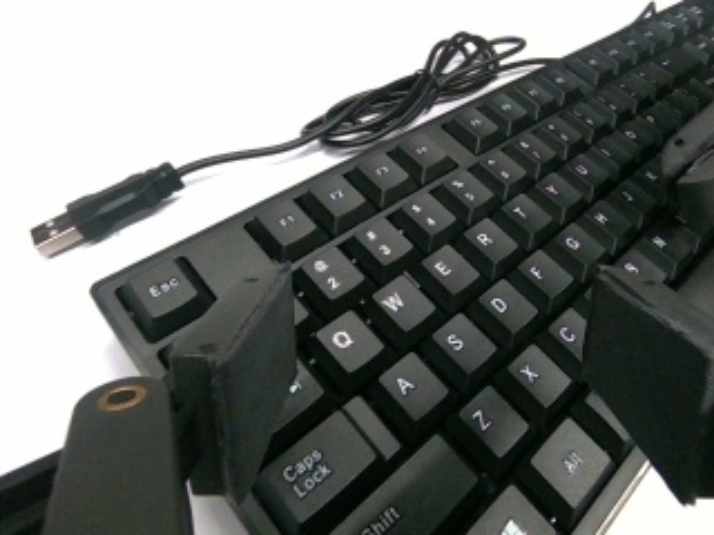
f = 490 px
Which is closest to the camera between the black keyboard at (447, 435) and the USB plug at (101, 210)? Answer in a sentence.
The black keyboard is nearer.

